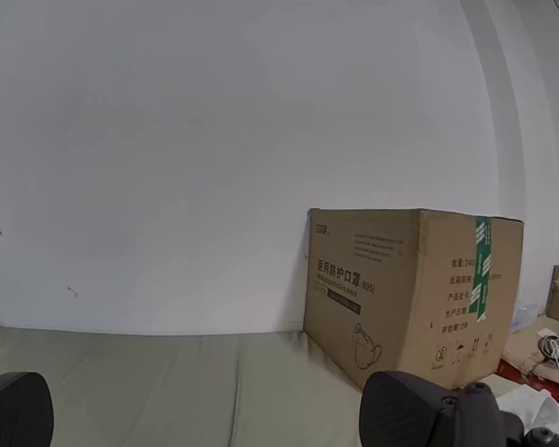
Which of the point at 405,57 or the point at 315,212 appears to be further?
the point at 405,57

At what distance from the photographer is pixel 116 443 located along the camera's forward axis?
16.36 inches

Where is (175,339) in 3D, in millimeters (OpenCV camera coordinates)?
(-368, 429, 986)

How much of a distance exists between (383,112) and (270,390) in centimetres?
121.5

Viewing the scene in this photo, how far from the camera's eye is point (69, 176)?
35.14 inches

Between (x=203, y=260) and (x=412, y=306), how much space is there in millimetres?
736

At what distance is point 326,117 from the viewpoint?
1.207 metres

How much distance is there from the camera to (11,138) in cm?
79.7

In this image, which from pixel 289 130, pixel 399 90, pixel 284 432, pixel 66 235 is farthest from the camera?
pixel 399 90

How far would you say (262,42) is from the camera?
1.118m

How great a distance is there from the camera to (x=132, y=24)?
37.16 inches

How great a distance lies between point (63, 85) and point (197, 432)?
4.110 feet

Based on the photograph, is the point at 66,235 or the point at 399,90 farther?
the point at 399,90

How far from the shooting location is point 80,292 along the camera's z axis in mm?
913

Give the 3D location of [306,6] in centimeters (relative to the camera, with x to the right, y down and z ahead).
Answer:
(18.9, -100.7, 117.2)

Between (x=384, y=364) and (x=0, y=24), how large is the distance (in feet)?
6.441

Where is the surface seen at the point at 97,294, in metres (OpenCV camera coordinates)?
(-0.666, 0.266, 0.937)

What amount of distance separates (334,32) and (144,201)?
1.130m

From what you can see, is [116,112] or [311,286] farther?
[311,286]

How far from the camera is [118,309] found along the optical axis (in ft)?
3.164

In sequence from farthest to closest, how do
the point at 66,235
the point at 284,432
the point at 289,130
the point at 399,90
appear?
1. the point at 399,90
2. the point at 289,130
3. the point at 66,235
4. the point at 284,432

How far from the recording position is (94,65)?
90.2 centimetres

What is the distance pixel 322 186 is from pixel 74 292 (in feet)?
3.487
